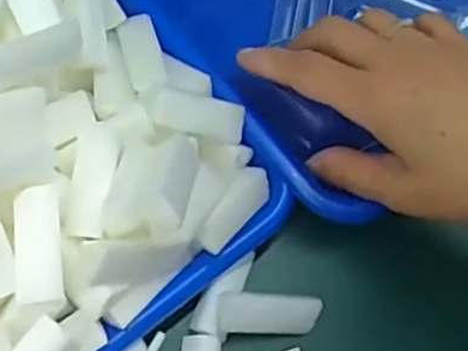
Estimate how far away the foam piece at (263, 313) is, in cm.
31.6
